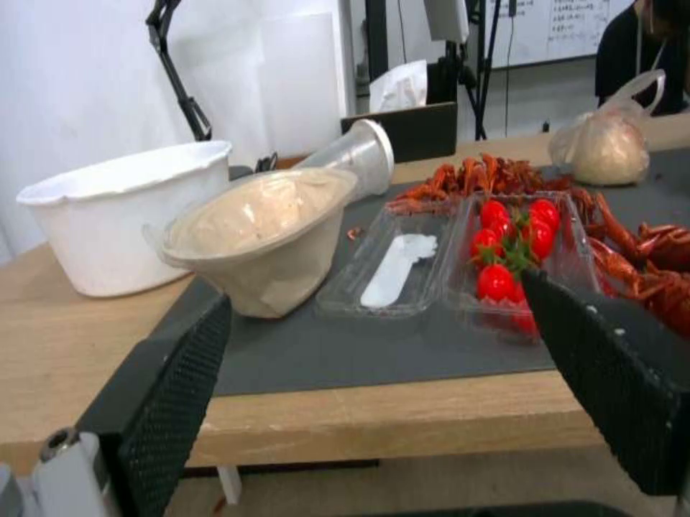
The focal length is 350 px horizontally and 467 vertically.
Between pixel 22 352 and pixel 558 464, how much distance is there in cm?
124.2

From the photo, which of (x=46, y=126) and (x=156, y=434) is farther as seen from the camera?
(x=46, y=126)

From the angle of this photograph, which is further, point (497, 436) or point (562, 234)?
point (562, 234)

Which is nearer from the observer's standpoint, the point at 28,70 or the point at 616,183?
the point at 616,183

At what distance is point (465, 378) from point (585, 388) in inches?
5.16

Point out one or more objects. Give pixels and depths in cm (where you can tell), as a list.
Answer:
- white lid (386, 143): 49.6 cm
- beige bowl (259, 236)

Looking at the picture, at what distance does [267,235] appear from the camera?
36.6cm

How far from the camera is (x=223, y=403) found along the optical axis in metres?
0.232

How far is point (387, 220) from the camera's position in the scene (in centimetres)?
43.2

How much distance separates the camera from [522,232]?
0.301 meters

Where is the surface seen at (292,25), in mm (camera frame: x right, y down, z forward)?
(-111, -367, 713)

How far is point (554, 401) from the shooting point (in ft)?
0.628

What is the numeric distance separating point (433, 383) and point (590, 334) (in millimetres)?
139

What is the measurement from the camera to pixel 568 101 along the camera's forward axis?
2.519 meters

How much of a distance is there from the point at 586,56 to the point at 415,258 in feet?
8.779

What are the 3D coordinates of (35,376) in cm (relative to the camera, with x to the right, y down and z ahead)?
(-26.4, 7.2, 29.3)

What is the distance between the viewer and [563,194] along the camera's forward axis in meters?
0.356

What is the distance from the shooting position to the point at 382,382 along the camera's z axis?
0.223 metres
